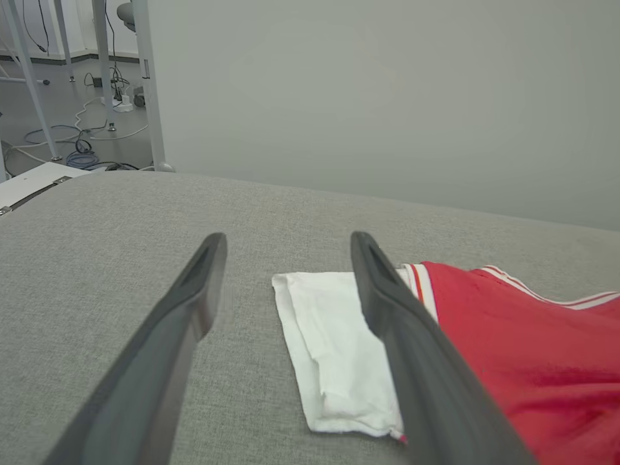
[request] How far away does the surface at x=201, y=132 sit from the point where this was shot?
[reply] 62.6 cm
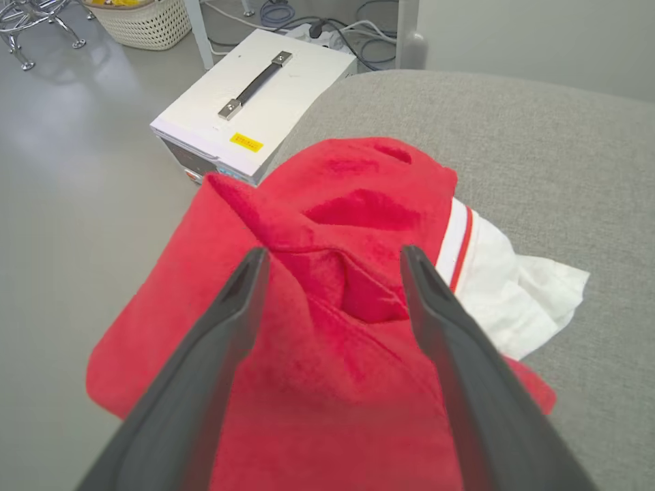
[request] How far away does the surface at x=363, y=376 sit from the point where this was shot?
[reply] 10.4 cm
